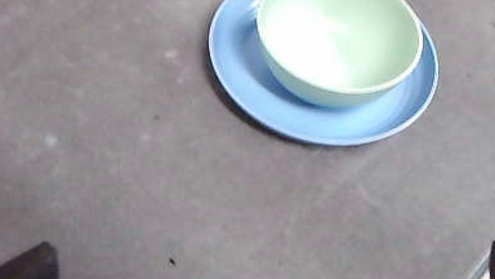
The gap between the jaw tips and the blue plate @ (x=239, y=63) is about 385 mm.
For the fingers to line up with the green bowl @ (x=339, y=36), the hand should shift 56 mm to the right.
In the gripper's forward direction, the gap from the tips to the green bowl measures 418 mm.
